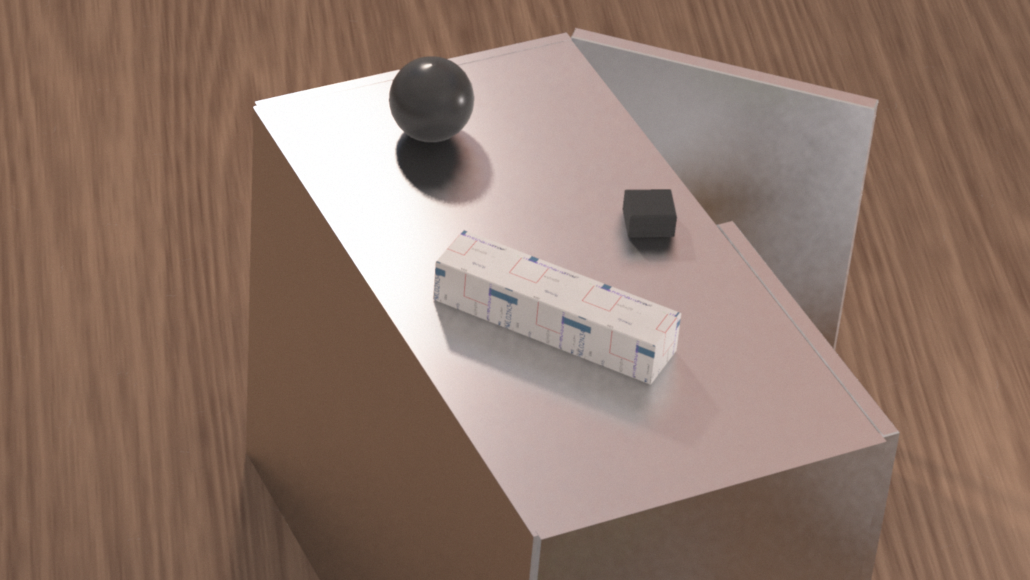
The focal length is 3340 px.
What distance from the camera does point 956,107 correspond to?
3.315 metres

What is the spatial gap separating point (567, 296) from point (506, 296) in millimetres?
45

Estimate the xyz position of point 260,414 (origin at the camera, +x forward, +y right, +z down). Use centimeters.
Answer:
(280.1, -21.3, 10.5)

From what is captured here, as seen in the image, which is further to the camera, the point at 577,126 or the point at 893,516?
the point at 893,516

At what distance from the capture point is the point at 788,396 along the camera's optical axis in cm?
240.9

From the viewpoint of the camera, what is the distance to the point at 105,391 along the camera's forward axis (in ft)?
9.556

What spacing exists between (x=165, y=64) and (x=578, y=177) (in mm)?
808

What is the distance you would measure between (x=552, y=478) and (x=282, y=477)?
1.668 feet

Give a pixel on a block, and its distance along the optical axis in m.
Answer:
[650,213], 2.524 m

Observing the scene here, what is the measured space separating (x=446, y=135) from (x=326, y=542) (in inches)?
14.36

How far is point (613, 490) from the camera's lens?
7.616 feet

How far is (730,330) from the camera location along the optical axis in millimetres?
2460

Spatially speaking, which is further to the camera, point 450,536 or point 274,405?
point 274,405

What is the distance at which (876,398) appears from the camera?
9.760 feet

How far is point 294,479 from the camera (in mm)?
2755

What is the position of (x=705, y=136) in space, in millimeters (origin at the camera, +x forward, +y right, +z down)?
(2748, 157, -126)

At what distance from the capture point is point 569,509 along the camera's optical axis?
230.4 cm
